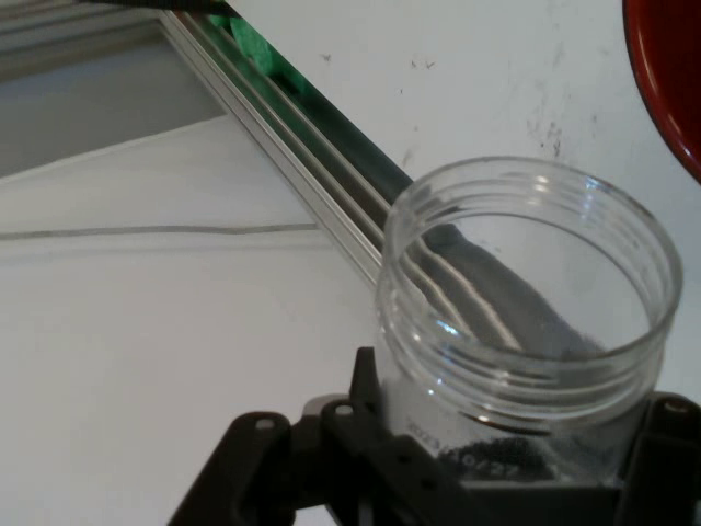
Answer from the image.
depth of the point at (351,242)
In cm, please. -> The z-distance from the camera to the point at (351,242) is 69.5 cm.
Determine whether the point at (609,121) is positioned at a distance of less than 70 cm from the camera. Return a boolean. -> true
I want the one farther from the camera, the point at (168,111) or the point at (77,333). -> Ranking the point at (168,111) and the point at (77,333) by depth, the farther comes out as the point at (168,111).
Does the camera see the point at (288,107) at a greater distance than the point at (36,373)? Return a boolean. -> true
